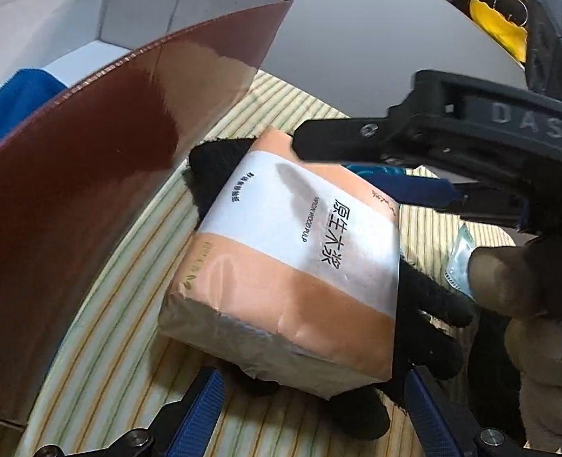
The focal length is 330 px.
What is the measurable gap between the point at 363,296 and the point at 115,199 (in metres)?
0.117

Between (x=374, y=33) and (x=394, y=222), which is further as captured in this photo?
(x=374, y=33)

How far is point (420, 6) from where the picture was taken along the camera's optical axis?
0.503m

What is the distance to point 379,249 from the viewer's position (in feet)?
0.520

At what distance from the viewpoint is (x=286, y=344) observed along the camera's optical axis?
11.4 centimetres

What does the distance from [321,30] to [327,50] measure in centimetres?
4.7

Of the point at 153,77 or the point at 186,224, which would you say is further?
the point at 186,224

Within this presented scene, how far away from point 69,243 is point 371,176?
6.85 inches

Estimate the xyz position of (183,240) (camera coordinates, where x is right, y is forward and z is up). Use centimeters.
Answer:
(-5.6, 18.8, -0.6)

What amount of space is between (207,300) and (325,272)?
0.167 feet

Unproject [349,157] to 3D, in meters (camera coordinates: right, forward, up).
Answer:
(0.026, 0.126, 0.028)

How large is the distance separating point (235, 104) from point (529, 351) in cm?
28.7

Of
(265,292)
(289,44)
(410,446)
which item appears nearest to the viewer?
(265,292)

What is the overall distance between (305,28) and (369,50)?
5.44 inches

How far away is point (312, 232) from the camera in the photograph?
0.479 feet

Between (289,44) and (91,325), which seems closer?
(91,325)

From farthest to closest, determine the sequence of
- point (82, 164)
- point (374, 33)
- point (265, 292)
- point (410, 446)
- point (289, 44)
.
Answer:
point (289, 44) > point (374, 33) > point (410, 446) > point (265, 292) > point (82, 164)

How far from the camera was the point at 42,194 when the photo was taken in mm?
77

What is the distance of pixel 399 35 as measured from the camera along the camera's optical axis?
55.6 centimetres

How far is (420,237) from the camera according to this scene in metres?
0.284

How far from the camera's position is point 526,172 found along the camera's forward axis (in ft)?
0.251

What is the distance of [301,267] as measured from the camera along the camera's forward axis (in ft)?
0.433

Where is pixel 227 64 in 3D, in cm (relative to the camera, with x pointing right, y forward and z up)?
(-3.5, 19.3, 10.4)
